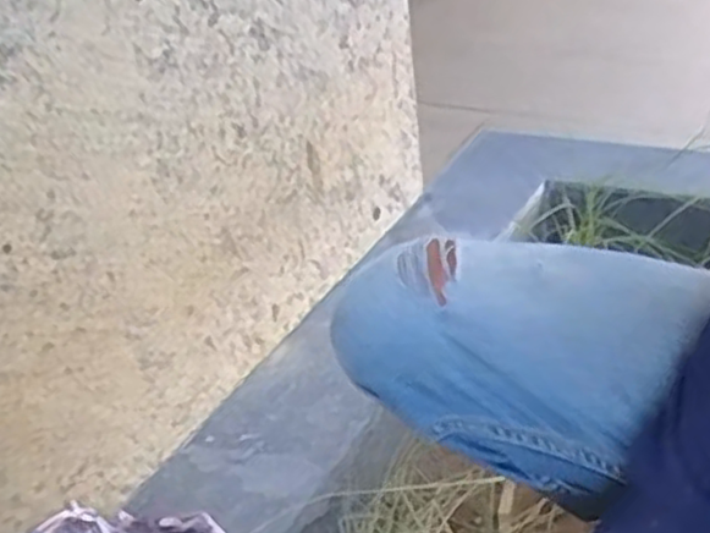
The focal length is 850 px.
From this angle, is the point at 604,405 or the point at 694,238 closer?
the point at 604,405

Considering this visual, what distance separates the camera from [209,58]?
0.754 m

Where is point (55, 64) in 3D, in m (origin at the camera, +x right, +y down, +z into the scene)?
(-0.205, -0.138, 0.618)

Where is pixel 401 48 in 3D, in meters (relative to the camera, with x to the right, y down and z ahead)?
(0.058, -0.263, 1.053)

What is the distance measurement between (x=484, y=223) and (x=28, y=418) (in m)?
0.649

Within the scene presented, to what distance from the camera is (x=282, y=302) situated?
0.914 m

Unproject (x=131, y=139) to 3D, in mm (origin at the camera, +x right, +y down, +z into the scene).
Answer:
(-174, -98, 691)

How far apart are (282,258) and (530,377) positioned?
1.471 ft

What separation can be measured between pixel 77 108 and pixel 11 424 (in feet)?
0.763

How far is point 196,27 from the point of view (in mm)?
736

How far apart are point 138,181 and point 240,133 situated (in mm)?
134

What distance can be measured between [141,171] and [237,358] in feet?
0.767

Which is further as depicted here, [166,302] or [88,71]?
[166,302]

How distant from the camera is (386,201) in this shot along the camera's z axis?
1.093 metres

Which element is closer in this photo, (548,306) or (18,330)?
(548,306)

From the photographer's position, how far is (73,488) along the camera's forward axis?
26.89 inches

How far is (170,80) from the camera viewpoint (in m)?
0.719

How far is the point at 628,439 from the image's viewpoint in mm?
476

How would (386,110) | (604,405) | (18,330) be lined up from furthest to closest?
1. (386,110)
2. (18,330)
3. (604,405)

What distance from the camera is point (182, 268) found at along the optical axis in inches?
30.15

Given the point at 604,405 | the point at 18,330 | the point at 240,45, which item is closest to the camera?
the point at 604,405

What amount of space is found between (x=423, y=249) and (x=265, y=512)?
0.947 ft

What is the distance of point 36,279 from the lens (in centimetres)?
62.5
